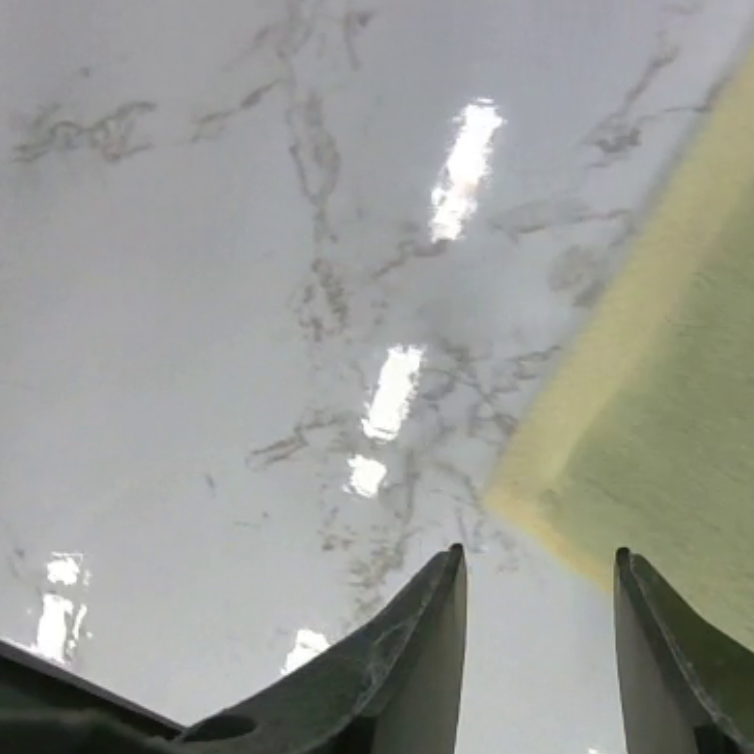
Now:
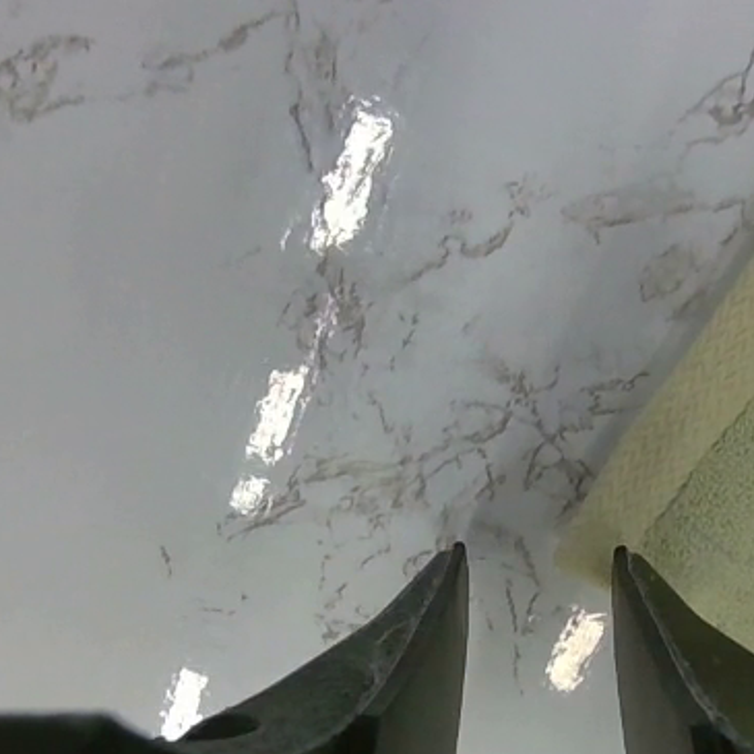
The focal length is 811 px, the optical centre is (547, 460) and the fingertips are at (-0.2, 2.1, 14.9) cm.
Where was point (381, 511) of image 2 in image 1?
[362, 451]
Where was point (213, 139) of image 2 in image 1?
[238, 172]
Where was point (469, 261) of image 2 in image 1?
[422, 260]
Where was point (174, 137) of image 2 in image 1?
[211, 171]
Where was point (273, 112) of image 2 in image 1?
[279, 152]
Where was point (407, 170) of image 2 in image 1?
[374, 192]
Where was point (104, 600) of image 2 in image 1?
[167, 515]
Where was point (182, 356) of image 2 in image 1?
[218, 333]
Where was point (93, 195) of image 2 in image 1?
[158, 214]
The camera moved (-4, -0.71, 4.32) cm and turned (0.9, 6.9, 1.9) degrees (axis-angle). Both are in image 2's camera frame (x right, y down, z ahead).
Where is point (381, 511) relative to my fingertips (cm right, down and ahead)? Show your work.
Match in image 1: (362, 451)
Lens distortion: small
With the camera's turn undone = (362, 451) rotated by (-0.9, -6.9, -1.9) degrees = (256, 472)
Disparity in x = 256 - 381 = -125 px
Pixels from centre = 256 - 547 = -291 px
Depth = (focal length * move right - pixels from centre * move ahead) / disparity = (811 * (-4) - (-291) * 4.32) / (-125) = (-3244 - (-1257.12)) / (-125) = -1986.88 / (-125) = 15.9 cm
Right of the camera = (x - centre x) * depth / focal length = (381 - 547) * 15.9 / 811 = -3.3 cm
Down from the camera = (y - centre y) * depth / focal length = (511 - 460) * 15.9 / 811 = 1.0 cm
From the fingertips = (right, down, depth) - fingertips = (-3.3, 1.0, 15.9) - (-0.2, 2.1, 14.9) = (-3.1, -1.1, 1.0) cm
Between the fingers? maybe
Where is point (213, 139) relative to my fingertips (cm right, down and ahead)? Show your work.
Match in image 1: (238, 172)
Lens distortion: small
With the camera's turn undone = (238, 172) rotated by (-0.9, -6.9, -1.9) degrees = (112, 183)
Disparity in x = 112 - 213 = -101 px
Pixels from centre = 112 - 547 = -435 px
Depth = (focal length * move right - pixels from centre * move ahead) / disparity = (811 * (-4) - (-435) * 4.32) / (-101) = (-3244 - (-1879.2)) / (-101) = -1364.8 / (-101) = 13.5 cm
Right of the camera = (x - centre x) * depth / focal length = (213 - 547) * 13.5 / 811 = -5.6 cm
Down from the camera = (y - centre y) * depth / focal length = (139 - 460) * 13.5 / 811 = -5.3 cm
From the fingertips = (right, down, depth) - fingertips = (-5.6, -5.3, 13.5) - (-0.2, 2.1, 14.9) = (-5.4, -7.4, -1.4) cm
Between the fingers? no
